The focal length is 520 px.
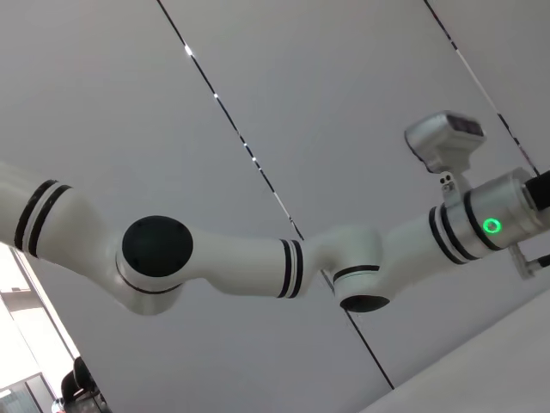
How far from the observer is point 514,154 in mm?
892

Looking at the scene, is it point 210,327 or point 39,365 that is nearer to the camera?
point 210,327

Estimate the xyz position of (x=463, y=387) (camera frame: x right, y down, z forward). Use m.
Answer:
(0.245, 0.241, 0.703)

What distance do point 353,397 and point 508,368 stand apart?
0.27 m

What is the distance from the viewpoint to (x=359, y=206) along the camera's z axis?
88.3 cm

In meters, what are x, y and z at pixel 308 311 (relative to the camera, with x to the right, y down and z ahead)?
(0.045, 0.173, 0.870)

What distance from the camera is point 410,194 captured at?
0.89 metres

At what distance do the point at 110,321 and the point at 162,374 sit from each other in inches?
4.82

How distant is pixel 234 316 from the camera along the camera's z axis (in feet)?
2.84

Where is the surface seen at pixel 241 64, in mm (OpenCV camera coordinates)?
(-67, -246, 897)

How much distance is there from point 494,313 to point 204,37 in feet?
2.21

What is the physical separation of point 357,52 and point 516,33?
0.814 feet

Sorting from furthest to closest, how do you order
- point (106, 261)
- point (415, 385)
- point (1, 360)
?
point (1, 360) → point (415, 385) → point (106, 261)

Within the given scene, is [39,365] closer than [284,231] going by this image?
No

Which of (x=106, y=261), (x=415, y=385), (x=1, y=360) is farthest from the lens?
(x=1, y=360)

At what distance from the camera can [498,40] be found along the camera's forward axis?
0.81 metres

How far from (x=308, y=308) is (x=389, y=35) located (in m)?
0.49

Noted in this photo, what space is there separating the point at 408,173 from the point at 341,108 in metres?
0.16

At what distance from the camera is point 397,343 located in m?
0.87

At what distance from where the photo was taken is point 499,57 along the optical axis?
2.717ft

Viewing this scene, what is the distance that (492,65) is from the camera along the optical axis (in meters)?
0.85

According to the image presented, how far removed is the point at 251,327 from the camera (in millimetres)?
866

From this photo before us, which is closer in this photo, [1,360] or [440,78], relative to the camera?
[440,78]
